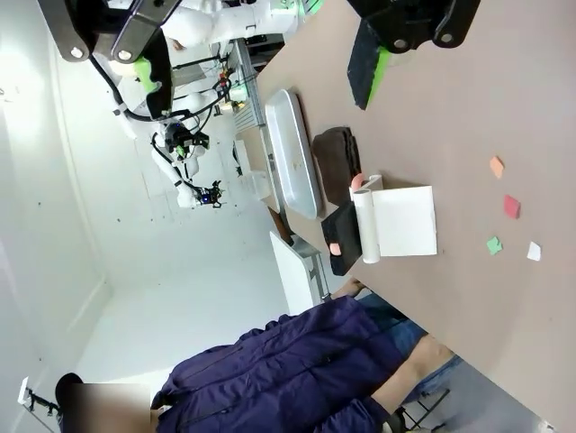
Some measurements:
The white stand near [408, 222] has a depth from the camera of 44.2cm.
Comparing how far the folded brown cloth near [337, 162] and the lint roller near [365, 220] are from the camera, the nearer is the lint roller.
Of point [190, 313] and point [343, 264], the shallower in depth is point [343, 264].
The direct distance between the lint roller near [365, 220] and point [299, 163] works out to 51.5cm.
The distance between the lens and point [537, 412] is 26.6cm.
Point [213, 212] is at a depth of 404.5cm.
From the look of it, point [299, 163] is 94.0cm from the camera.
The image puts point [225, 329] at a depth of 276.4cm.
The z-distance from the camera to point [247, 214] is 420.8cm.
